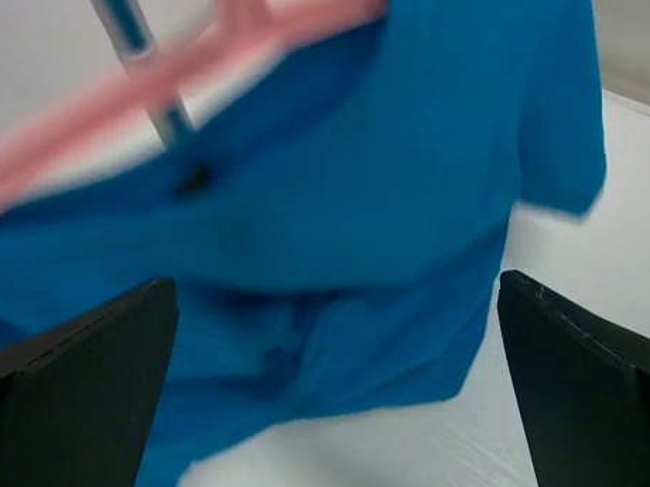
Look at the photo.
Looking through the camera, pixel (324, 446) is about 44.5cm away.
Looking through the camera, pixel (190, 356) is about 29.8cm away.
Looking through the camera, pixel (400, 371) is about 41.8cm away.
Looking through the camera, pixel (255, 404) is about 35.6cm away.
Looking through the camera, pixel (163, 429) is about 32.5cm away.
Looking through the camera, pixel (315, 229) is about 26.1cm away.
